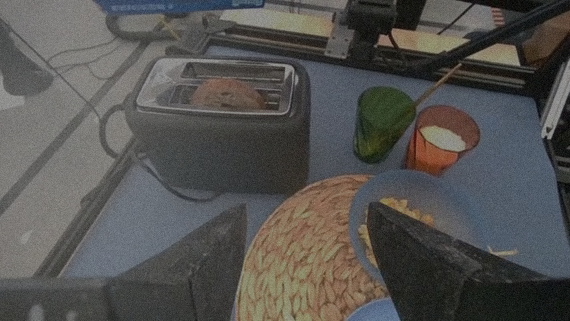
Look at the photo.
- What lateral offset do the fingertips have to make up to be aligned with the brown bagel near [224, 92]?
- 8.5 cm left.
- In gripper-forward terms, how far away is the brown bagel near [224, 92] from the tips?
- 24.7 cm.
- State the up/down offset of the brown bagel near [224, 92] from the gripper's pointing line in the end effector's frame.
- 1.8 cm up.
